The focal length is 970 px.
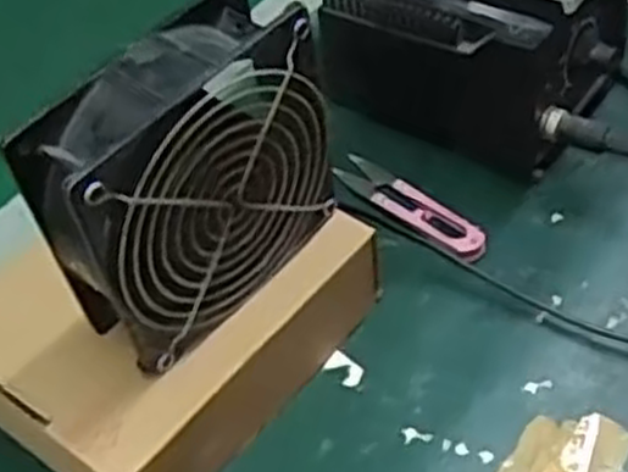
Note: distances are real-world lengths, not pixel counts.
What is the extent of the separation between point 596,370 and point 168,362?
0.655 feet

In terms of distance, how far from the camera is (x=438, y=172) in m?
0.539

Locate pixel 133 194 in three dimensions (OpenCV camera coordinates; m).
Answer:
(-0.063, -0.015, 0.346)

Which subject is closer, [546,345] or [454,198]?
[546,345]

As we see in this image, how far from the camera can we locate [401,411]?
0.449 m

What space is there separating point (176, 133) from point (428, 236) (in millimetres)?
192

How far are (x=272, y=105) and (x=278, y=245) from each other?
7.5cm

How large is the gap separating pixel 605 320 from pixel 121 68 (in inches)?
10.28

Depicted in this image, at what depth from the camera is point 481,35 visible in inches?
19.50

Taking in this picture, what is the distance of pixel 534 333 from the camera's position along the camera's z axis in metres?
0.469

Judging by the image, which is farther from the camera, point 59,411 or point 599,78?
point 599,78

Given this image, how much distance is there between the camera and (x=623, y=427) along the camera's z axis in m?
0.430

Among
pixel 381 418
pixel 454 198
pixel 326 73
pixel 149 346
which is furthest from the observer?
pixel 326 73

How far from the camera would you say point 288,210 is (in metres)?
0.423

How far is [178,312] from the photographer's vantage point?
0.399 meters

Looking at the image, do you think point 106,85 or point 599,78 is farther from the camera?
point 599,78

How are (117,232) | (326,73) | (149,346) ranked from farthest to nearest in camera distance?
(326,73) > (149,346) > (117,232)

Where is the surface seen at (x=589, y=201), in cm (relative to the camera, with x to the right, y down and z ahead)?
(15.1, -1.9, 52.1)

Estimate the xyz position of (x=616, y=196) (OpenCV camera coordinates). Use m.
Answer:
(0.166, -0.021, 0.520)

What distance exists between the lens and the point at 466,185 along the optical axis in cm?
53.0

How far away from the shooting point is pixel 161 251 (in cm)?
37.4

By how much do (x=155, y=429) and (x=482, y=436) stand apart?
0.145 meters

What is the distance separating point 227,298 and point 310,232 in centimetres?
5.4
